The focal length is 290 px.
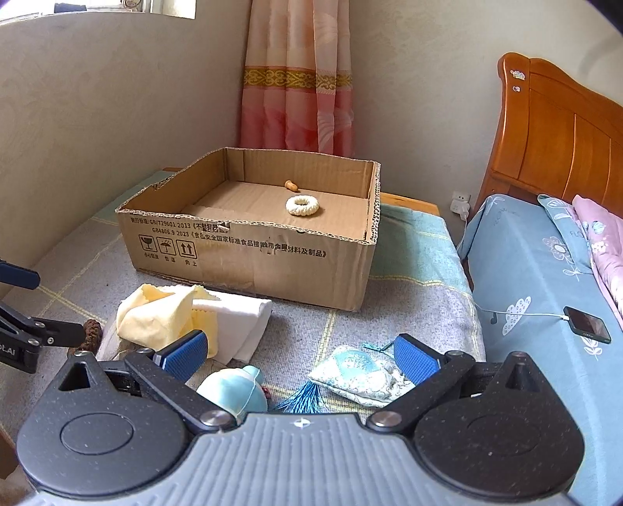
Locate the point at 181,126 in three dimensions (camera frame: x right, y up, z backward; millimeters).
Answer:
(-282, 328, -577)

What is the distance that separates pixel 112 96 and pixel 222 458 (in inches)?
21.78

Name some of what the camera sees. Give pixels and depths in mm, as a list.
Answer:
- pale blue plush toy (234, 389): 152 mm
- tasselled sachet (358, 374): 186 mm

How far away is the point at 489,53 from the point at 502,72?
110 millimetres

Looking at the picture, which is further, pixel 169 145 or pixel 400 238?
pixel 169 145

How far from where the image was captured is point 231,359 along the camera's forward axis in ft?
0.71

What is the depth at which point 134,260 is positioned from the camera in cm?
28.0

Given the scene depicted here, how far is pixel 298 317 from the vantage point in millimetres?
257

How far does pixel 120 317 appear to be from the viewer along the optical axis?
19.0 centimetres

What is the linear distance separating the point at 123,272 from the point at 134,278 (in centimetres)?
2.2

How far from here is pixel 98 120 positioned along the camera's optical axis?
0.35 metres

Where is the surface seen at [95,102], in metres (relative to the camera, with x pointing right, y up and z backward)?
(-0.339, 0.271, -0.326)

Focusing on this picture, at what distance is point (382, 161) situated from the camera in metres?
1.17

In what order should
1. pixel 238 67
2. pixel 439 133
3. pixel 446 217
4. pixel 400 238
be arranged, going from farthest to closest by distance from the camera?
pixel 446 217 > pixel 439 133 > pixel 238 67 > pixel 400 238

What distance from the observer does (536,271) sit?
54.4cm

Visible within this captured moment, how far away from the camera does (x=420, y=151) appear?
1.10m

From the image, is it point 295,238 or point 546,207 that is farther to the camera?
point 546,207

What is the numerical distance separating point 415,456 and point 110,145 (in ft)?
1.84
